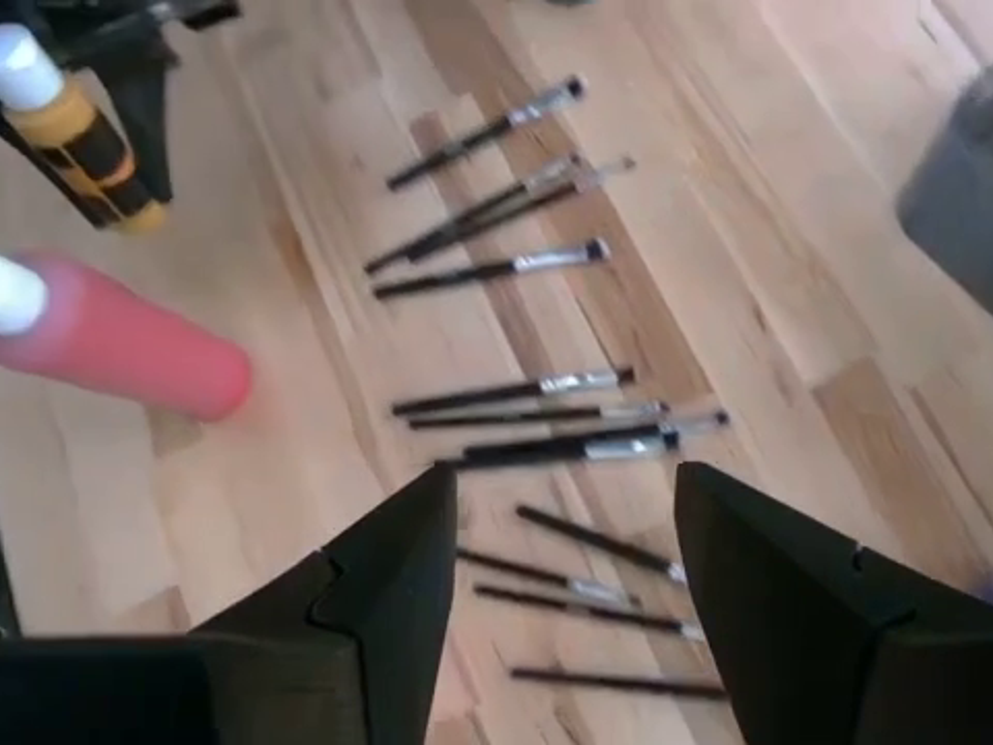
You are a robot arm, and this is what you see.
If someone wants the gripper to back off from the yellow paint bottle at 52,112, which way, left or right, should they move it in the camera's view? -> right
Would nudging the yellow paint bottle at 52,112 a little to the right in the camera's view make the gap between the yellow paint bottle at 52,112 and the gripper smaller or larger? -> smaller
